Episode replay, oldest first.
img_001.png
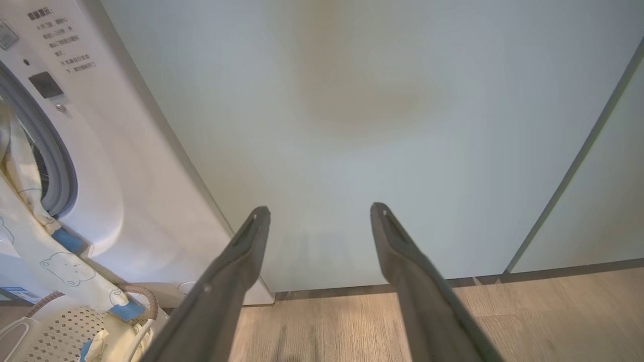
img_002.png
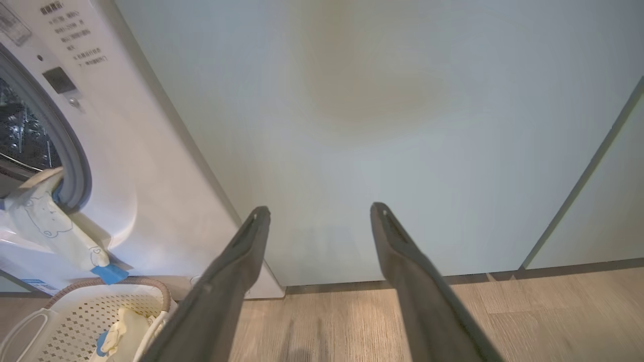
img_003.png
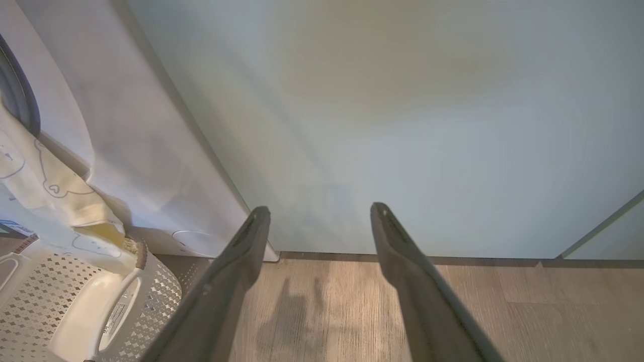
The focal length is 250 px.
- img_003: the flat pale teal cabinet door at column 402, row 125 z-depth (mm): 189
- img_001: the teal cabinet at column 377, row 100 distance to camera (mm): 215
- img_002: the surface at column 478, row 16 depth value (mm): 170
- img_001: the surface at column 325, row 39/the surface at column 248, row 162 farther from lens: surface at column 248, row 162
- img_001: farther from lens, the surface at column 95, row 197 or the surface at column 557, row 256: surface at column 557, row 256
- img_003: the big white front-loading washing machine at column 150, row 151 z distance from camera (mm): 240
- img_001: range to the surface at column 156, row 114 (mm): 220
